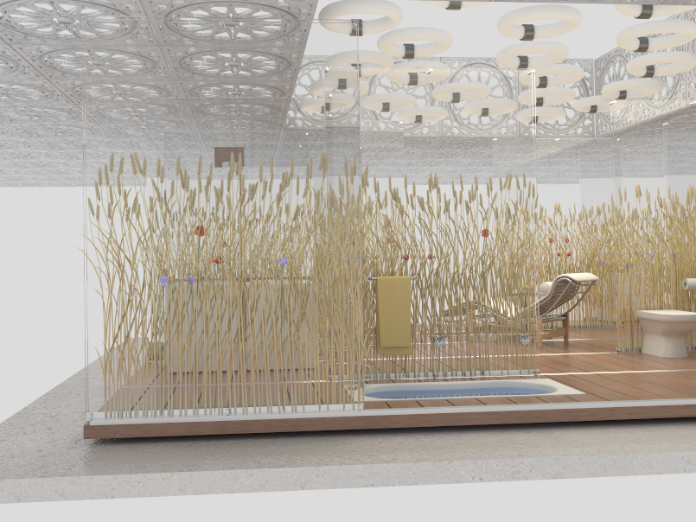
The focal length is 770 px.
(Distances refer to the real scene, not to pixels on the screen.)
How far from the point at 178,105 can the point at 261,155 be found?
627 millimetres

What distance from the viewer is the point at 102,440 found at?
5054 mm

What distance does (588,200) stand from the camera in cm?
1056

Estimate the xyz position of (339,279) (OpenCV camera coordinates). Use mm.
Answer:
(-58, 123, 5080)

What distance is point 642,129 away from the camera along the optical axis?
800cm

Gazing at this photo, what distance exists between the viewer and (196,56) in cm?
496

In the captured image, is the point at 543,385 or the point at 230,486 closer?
the point at 230,486

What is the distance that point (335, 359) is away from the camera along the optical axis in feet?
16.7

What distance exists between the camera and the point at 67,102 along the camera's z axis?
27.7ft

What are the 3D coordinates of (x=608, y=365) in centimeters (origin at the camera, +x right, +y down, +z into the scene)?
(238, 95, 713)

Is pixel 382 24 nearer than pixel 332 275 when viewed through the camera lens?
No

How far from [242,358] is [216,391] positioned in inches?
10.8

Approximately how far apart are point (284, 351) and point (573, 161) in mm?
6791

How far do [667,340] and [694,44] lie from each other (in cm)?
391

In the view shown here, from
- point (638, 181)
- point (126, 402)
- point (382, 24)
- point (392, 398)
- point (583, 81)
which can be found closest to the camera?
point (126, 402)

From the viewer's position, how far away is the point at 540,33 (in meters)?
6.97

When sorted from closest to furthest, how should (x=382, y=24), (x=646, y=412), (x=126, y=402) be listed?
(x=126, y=402), (x=646, y=412), (x=382, y=24)

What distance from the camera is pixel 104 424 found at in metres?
4.91

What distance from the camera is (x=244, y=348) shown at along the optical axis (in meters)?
5.00

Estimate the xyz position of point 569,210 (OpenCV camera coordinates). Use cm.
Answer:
(301, -69, 1052)

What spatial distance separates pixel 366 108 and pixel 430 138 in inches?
23.4

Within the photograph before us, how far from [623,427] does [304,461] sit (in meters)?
2.29

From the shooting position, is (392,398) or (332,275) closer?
(332,275)
